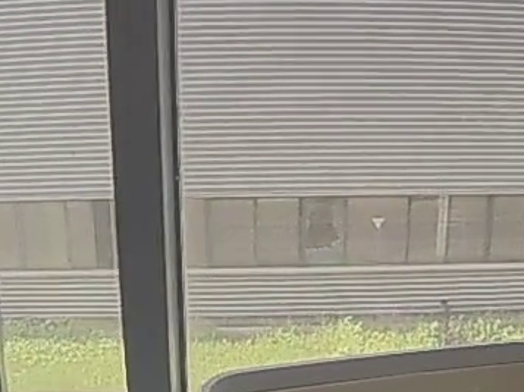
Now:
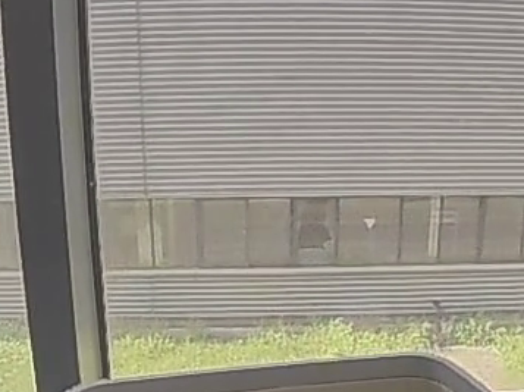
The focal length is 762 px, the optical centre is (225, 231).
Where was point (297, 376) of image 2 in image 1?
[419, 363]
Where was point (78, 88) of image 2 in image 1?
[171, 83]
